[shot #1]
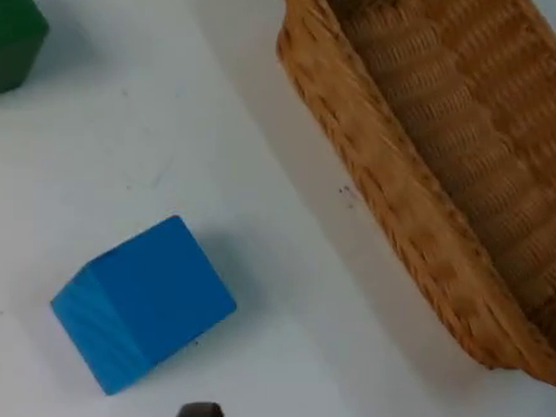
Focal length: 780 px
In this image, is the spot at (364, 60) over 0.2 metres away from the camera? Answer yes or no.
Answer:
Yes.
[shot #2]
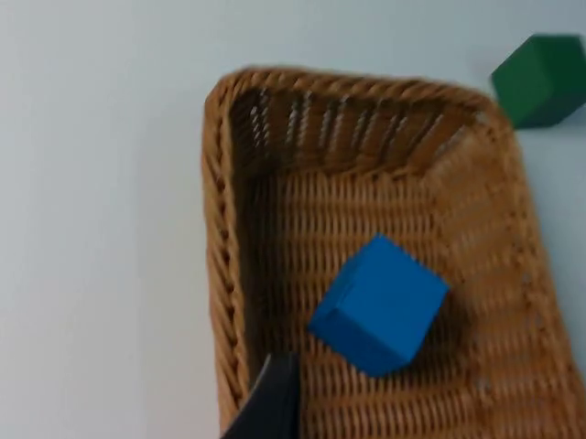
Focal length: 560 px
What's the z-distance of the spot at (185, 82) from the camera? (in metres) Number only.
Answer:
0.381
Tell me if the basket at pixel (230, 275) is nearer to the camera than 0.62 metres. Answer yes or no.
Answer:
Yes.
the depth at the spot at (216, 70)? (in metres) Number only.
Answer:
0.391
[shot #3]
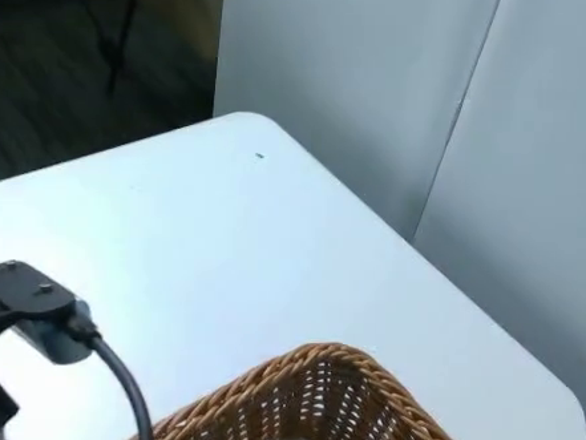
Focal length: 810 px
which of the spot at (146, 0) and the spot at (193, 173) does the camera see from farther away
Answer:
spot at (146, 0)
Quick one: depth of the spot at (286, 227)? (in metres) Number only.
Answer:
0.819
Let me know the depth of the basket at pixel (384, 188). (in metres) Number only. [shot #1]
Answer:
0.449
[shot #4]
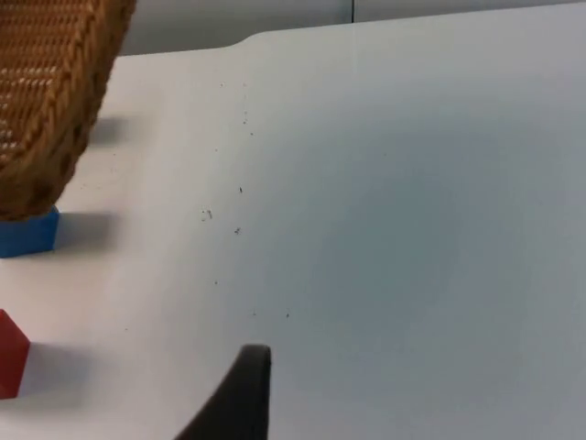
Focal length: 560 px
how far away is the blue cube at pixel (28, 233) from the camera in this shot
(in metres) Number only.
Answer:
0.506
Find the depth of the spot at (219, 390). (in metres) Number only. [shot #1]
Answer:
0.369
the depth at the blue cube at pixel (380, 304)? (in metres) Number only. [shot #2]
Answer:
0.299
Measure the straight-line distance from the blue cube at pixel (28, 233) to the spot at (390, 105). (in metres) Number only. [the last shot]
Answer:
0.396
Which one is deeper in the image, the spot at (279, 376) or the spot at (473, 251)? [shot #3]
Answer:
spot at (473, 251)
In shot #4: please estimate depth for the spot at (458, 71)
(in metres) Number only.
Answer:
0.662
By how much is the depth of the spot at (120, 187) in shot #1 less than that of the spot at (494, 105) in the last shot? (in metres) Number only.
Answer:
0.224
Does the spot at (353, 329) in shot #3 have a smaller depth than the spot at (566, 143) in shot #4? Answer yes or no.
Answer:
No.
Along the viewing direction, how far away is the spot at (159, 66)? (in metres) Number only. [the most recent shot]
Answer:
0.719
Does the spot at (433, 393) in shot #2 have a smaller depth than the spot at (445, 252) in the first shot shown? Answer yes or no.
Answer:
Yes.
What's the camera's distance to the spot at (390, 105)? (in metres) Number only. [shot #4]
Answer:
0.630
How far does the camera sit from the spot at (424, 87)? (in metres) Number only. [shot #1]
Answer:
0.543
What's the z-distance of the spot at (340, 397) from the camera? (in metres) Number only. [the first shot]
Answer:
0.402
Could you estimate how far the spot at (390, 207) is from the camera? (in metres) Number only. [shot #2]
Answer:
0.388
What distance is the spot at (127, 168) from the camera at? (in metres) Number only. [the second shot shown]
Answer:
0.350
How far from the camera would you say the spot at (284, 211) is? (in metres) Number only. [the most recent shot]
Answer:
0.537
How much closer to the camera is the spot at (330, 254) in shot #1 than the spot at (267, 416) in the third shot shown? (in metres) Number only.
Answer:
0.101
